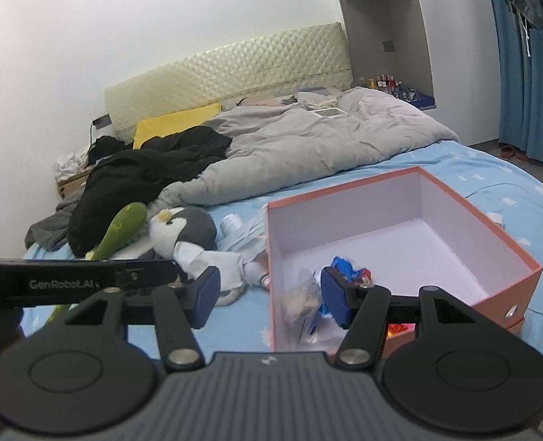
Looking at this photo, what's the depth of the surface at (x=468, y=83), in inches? 59.9 in
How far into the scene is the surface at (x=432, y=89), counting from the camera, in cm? 155.1 cm
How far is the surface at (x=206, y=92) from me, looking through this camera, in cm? 184.2 cm
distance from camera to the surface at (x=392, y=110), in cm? 104.7 cm
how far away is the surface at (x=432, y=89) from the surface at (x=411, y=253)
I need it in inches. 63.9 in
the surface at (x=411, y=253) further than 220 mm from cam yes
